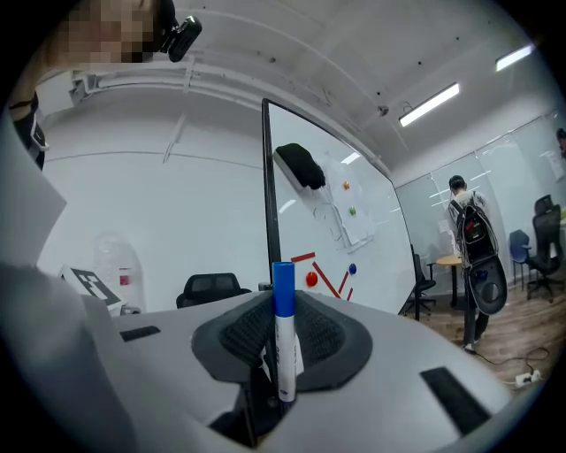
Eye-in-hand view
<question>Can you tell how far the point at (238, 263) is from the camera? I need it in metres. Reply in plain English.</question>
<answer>The point at (238, 263) lies at roughly 1.01 metres from the camera.</answer>
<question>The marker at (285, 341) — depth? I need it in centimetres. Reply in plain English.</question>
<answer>The marker at (285, 341) lies at roughly 9 centimetres from the camera.</answer>
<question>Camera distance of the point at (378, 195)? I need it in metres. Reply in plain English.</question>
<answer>The point at (378, 195) lies at roughly 0.65 metres from the camera.</answer>
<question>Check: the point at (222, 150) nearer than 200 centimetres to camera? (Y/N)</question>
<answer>Y</answer>
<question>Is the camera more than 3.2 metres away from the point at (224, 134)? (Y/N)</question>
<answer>N</answer>
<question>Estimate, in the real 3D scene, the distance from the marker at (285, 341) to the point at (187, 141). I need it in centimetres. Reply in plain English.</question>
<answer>The point at (187, 141) lies at a distance from the marker at (285, 341) of about 169 centimetres.</answer>
